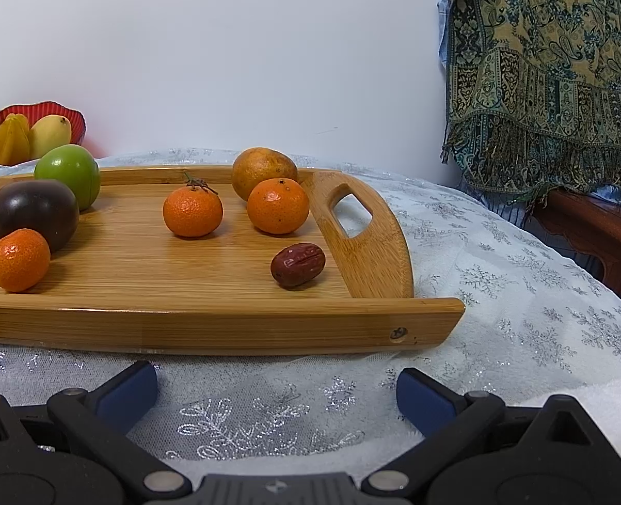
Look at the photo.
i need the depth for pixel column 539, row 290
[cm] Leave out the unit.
25.9
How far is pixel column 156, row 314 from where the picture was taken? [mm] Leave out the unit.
140
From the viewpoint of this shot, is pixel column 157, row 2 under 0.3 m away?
No
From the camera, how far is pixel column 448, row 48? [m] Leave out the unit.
0.671
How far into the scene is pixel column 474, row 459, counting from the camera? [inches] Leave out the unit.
2.3
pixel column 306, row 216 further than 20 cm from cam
Yes
